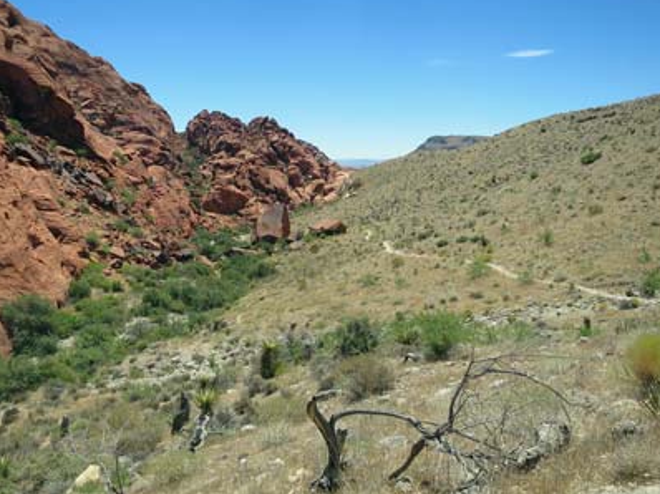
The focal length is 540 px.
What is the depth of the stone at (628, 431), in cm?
486.9
